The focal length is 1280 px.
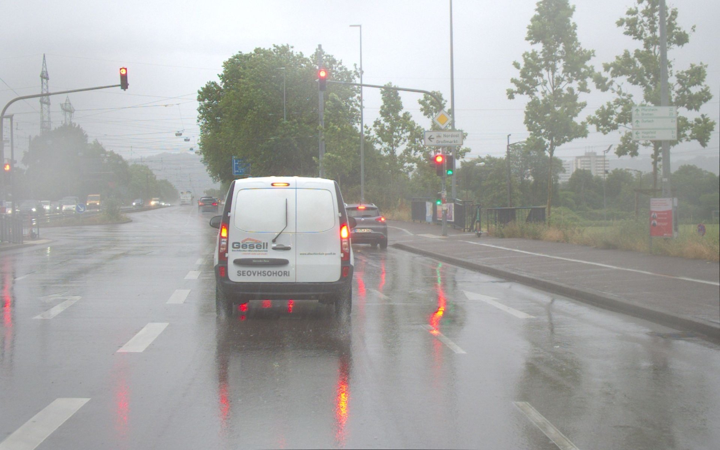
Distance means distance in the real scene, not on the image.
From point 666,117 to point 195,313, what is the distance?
15.9 meters

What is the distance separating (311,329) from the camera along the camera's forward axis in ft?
53.4

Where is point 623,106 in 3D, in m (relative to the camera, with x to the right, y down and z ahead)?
(6.71, -2.86, 32.49)

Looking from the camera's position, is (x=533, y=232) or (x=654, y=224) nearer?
(x=654, y=224)

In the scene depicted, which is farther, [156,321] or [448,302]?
[448,302]

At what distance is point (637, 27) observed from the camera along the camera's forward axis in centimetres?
3303

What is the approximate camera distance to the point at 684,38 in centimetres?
3359

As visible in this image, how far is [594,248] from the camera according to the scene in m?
32.3

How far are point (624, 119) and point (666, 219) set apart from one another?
506 centimetres

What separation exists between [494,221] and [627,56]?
57.5ft

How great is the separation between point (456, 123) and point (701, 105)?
1820cm

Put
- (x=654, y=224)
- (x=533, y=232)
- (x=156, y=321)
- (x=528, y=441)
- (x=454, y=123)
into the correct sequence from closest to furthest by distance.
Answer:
(x=528, y=441) → (x=156, y=321) → (x=654, y=224) → (x=533, y=232) → (x=454, y=123)

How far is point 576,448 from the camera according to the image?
7963 millimetres

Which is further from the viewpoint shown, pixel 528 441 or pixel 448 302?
pixel 448 302

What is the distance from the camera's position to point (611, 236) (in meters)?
32.2

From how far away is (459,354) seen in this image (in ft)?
167

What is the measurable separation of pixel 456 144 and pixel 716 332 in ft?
120

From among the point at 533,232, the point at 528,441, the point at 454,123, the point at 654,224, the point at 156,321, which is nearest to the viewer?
the point at 528,441

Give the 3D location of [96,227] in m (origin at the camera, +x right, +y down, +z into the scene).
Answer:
(-15.21, 0.42, 74.85)

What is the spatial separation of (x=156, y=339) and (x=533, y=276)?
1114 centimetres

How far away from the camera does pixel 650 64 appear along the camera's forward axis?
1306 inches

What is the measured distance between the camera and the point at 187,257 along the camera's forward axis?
1581cm

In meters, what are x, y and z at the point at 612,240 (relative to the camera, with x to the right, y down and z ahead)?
(6.37, 0.50, 32.01)
